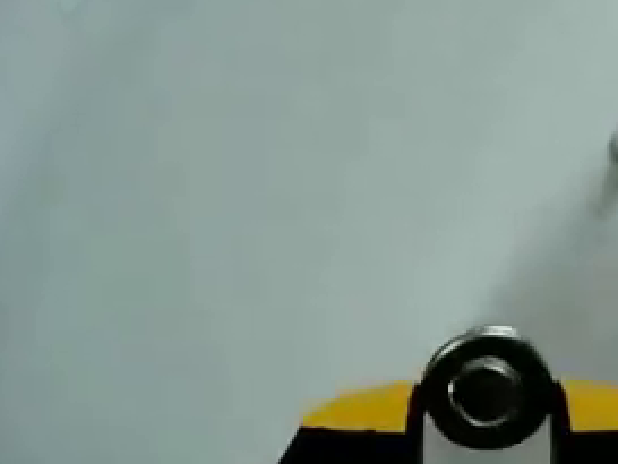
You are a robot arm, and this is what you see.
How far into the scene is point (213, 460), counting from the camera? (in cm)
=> That's 22.3 centimeters.
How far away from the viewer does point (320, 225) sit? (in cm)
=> 21.8 centimeters, roughly.
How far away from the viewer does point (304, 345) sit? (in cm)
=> Maybe 21.2 centimeters.
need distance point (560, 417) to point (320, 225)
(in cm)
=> Roughly 15.0 centimeters in a straight line.
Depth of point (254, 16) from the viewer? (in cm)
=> Looks like 25.8 centimeters.
